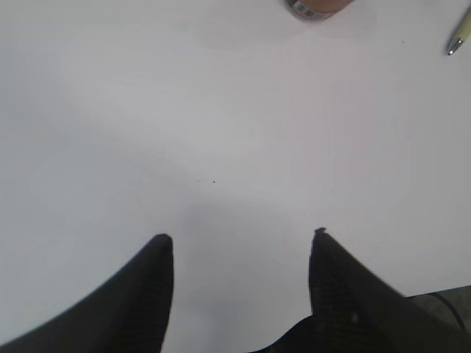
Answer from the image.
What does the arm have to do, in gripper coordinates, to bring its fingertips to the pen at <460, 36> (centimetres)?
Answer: Right 20.1 cm; up 6.3 cm; forward 25.3 cm.
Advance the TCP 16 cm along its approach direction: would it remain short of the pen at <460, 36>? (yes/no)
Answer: Yes.
